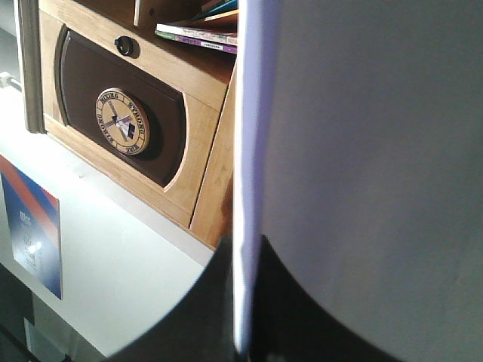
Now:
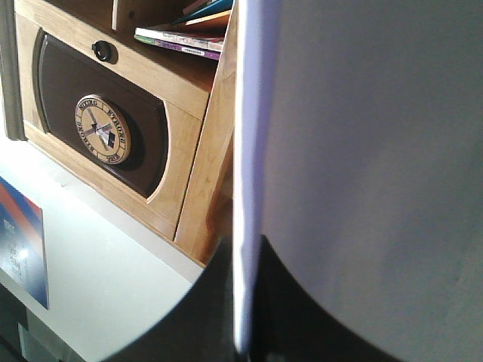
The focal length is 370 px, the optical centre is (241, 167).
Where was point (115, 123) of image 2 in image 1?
[136, 115]
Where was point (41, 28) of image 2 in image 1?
[64, 24]
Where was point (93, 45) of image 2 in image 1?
[115, 40]
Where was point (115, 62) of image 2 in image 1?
[136, 57]
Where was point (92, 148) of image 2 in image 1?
[111, 140]
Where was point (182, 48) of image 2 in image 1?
[201, 43]
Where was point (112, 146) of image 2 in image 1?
[131, 137]
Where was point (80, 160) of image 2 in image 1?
[98, 151]
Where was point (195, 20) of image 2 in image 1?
[213, 16]
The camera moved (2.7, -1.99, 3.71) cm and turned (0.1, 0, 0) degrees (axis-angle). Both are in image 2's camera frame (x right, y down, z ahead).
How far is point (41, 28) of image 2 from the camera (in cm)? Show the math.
Match in image 1: (64, 24)
Lens distortion: small
Corrected for the turn = (64, 24) rotated by (-0.1, 0, 0) degrees = (64, 25)
Parallax in x = 64 - 41 = 23 px
Pixels from centre = 64 - 241 = -177 px
Depth = (focal length * move right - pixels from centre * move ahead) / parallax = (370 * 2.7 - (-177) * 3.71) / 23 = (999 - (-656.67)) / 23 = 1655.67 / 23 = 72.0 cm
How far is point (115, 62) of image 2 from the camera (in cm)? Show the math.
Match in image 1: (136, 57)
Lens distortion: small
Corrected for the turn = (136, 57) rotated by (-0.1, 0, 0) degrees = (136, 58)
Parallax in x = 136 - 115 = 21 px
Pixels from centre = 136 - 241 = -105 px
Depth = (focal length * move right - pixels from centre * move ahead) / parallax = (370 * 2.7 - (-105) * 3.71) / 21 = (999 - (-389.55)) / 21 = 1388.55 / 21 = 66.1 cm
